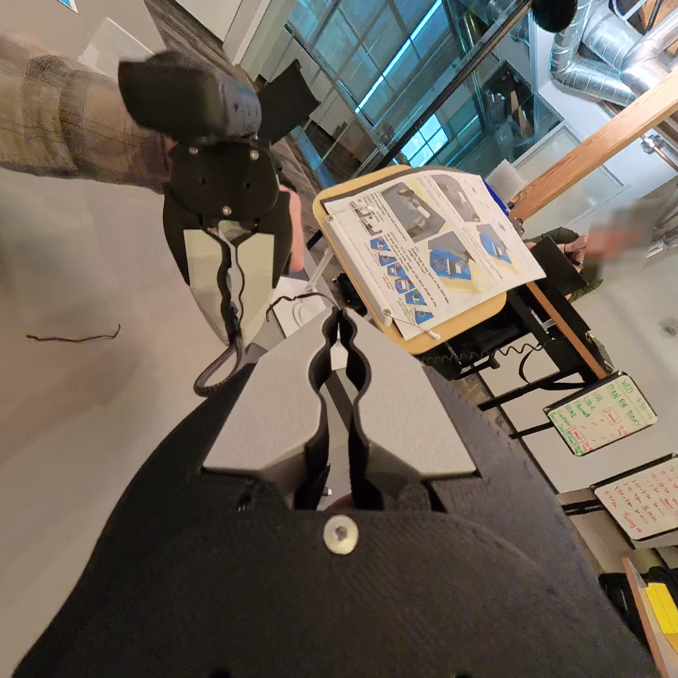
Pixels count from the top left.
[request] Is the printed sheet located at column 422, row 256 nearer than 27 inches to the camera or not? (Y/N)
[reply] Y
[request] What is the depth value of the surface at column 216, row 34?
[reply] 157.6 inches
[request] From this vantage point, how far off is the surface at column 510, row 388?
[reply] 157.6 inches
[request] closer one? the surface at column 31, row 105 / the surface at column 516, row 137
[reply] the surface at column 31, row 105
